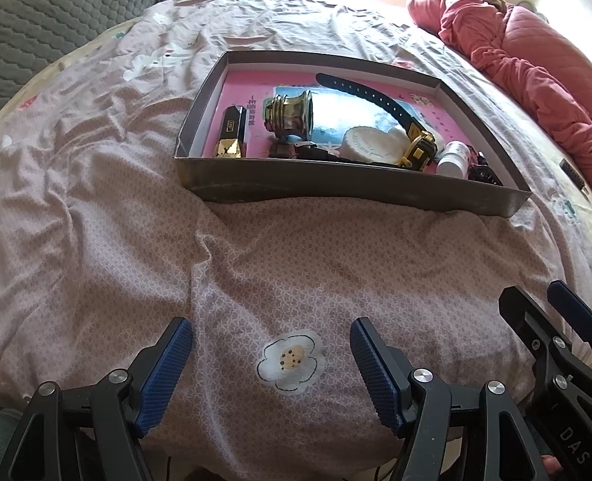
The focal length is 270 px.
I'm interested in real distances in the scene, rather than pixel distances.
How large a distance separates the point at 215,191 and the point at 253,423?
0.467 ft

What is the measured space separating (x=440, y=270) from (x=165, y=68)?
15.95 inches

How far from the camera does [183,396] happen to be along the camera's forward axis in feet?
0.358

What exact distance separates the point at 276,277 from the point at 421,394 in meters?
0.102

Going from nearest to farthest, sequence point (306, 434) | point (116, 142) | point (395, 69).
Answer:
1. point (306, 434)
2. point (116, 142)
3. point (395, 69)

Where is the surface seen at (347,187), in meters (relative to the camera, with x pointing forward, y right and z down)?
(0.173, 0.034, -0.035)

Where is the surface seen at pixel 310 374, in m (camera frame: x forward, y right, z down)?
(0.126, 0.008, 0.068)

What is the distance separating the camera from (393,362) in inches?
3.28

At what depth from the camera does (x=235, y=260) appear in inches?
5.93

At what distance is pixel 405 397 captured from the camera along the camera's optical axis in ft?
0.220

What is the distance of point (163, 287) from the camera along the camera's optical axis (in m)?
0.134

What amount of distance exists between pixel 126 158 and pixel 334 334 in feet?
0.646

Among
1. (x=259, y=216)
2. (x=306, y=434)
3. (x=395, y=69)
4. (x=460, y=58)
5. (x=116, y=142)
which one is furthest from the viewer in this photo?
(x=460, y=58)

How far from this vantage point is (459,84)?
40.3 cm

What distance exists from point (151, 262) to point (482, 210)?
0.845 ft

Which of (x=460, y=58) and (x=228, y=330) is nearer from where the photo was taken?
(x=228, y=330)

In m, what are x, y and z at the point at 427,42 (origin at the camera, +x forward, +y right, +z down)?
(0.533, 0.374, -0.544)

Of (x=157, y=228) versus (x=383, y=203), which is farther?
(x=383, y=203)

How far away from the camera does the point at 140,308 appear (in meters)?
0.126

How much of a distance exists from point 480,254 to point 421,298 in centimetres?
8.0

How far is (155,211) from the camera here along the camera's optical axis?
0.158m

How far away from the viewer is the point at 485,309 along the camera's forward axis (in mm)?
156
